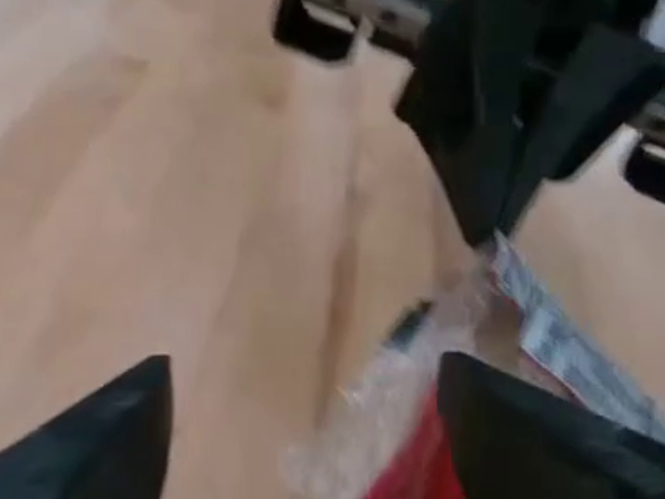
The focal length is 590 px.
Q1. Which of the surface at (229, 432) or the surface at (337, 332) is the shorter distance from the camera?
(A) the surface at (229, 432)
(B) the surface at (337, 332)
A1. (A) the surface at (229, 432)

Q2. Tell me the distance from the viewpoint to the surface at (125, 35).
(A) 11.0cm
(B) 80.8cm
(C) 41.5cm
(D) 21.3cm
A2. (C) 41.5cm

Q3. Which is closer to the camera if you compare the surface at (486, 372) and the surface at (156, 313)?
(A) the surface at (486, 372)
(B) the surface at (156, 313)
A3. (A) the surface at (486, 372)

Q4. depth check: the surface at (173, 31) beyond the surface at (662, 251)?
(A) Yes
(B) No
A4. (A) Yes

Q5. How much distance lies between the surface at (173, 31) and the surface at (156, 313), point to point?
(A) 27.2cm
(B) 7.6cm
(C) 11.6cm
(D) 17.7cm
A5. (A) 27.2cm

